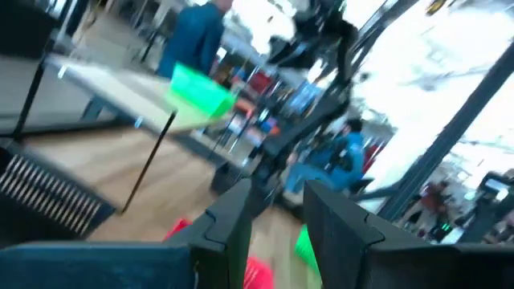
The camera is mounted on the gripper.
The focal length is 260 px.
1. camera view, up or down, to get the fingers pointed at the black basket @ 52,209
Tell me briefly.
Needs to go down.
2. Tell me the sideways offset of the black basket @ 52,209 relative to the end effector. Measure in meters. A rough figure will do. Tell me briefly.
0.26 m left or so.
3. At what distance from the camera does the black basket @ 52,209 appear (meters)? A rough figure will do. Tell me briefly.
Roughly 0.31 m.
